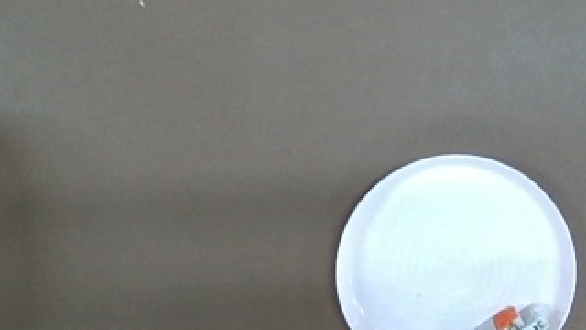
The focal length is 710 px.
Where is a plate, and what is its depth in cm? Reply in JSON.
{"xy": [455, 241], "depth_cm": 55.4}
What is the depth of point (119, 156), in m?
0.558
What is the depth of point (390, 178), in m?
0.537
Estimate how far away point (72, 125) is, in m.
0.556
